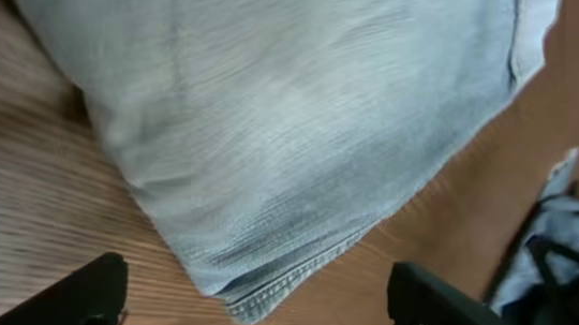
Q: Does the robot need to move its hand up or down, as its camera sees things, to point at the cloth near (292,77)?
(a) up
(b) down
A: (a) up
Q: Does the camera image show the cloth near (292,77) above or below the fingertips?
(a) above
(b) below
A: (a) above
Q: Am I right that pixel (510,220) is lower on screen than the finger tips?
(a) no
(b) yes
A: (a) no
